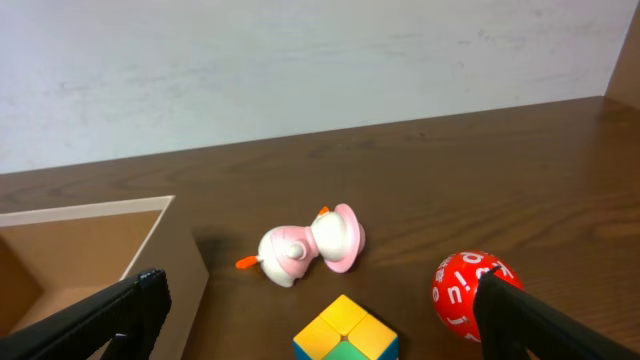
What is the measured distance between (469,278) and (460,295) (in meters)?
0.013

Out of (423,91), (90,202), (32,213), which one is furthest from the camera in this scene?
(423,91)

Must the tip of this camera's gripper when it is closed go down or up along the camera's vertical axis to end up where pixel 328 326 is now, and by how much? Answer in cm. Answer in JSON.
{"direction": "down", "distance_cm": 6.4}

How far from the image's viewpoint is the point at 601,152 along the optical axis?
444mm

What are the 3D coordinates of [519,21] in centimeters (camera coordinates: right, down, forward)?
(33.7, -26.2, 53.5)

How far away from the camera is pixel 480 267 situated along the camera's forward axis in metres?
0.224

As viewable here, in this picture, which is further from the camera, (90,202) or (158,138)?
(158,138)

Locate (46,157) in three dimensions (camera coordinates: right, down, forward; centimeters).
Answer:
(-52.5, -4.1, 62.4)

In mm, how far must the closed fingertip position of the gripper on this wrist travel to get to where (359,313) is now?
142

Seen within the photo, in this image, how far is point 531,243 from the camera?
0.321 m

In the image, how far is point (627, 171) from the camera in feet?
1.320

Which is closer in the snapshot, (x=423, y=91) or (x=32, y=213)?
(x=32, y=213)

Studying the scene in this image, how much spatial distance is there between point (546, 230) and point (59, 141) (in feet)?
2.573

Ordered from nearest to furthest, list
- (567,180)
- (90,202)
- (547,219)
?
(547,219), (567,180), (90,202)

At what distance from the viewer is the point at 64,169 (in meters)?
0.613

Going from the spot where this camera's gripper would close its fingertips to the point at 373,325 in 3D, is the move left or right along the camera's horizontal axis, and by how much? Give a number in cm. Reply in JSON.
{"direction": "right", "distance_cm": 3.7}

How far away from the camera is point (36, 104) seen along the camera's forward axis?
0.571 meters

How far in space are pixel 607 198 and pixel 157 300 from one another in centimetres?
46.2

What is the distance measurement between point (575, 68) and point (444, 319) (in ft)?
1.928

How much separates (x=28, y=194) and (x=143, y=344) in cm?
64.0

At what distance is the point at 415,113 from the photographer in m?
0.608

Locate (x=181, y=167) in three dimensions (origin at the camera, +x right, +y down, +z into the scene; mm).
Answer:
(-234, -19, 560)

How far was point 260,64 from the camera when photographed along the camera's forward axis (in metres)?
0.546

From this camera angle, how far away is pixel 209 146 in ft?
2.035

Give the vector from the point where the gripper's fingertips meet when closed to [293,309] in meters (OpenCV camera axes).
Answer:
(-0.021, 0.083, 0.196)

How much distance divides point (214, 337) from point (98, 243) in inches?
5.52

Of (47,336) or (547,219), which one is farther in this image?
(547,219)
